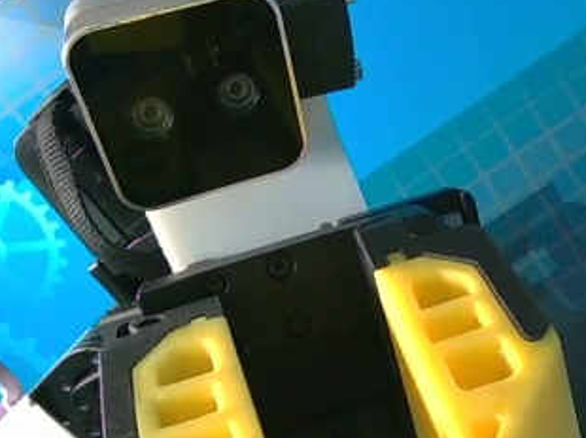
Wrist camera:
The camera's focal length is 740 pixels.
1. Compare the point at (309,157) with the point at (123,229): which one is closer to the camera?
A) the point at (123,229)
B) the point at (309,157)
B
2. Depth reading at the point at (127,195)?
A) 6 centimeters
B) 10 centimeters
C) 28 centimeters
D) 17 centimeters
D
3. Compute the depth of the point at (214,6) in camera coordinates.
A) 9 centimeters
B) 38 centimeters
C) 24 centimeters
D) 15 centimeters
D
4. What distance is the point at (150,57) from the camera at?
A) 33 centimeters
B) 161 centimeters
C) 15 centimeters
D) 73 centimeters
C
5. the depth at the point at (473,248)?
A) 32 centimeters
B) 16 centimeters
B
